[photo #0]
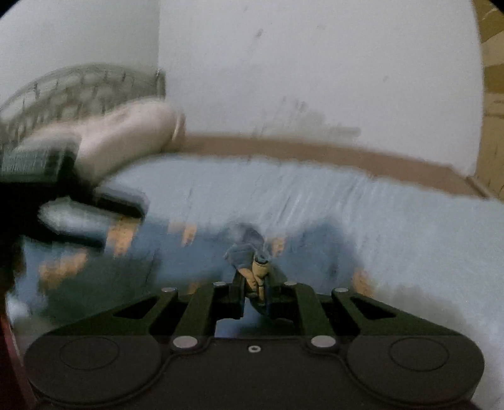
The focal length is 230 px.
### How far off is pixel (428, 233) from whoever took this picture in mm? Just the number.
273

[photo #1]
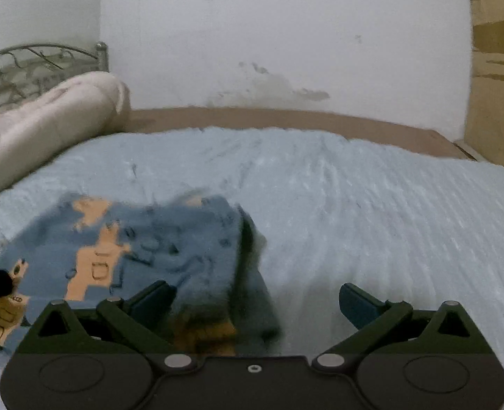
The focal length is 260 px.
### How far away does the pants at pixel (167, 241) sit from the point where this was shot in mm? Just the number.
187

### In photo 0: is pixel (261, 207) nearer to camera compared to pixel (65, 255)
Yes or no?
no

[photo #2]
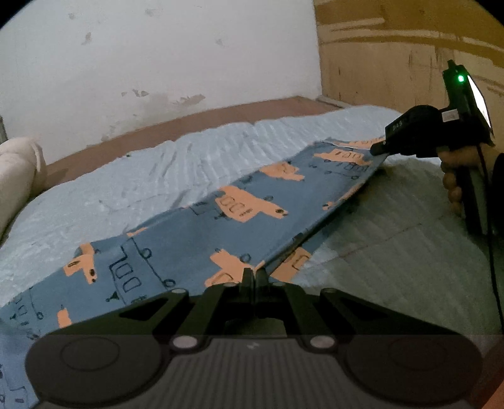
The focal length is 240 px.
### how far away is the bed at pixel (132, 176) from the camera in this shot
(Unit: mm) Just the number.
439

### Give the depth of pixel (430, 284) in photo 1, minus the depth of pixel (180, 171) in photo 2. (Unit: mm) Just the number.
-248

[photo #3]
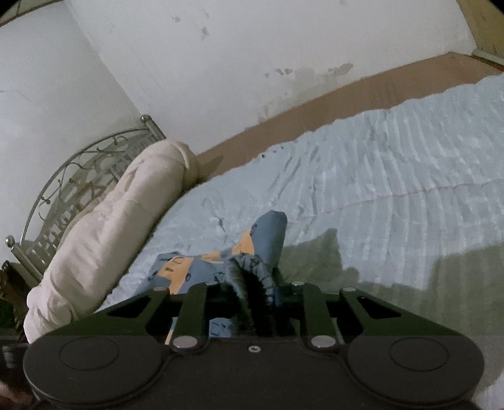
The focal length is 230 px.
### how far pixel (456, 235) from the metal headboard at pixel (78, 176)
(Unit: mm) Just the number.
1871

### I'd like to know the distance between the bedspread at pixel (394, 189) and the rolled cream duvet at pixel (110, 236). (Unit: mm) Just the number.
708

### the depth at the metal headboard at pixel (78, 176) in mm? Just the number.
1320

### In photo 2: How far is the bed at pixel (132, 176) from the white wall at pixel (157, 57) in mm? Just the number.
1062

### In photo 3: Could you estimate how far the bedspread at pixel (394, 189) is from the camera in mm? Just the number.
235

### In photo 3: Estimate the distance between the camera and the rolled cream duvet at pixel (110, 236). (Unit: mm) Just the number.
613

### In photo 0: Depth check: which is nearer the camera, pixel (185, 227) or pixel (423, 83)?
pixel (185, 227)

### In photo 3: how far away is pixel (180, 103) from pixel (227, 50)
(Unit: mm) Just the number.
601

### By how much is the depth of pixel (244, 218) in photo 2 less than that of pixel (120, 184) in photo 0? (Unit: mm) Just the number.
282

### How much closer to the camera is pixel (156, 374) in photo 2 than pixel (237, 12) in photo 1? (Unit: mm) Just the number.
1094

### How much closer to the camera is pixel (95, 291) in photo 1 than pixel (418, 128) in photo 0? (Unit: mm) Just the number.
854

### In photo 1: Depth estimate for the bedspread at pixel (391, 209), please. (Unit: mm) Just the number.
269

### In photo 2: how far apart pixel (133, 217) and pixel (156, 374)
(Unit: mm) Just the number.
313

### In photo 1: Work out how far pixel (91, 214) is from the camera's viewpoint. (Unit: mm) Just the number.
214

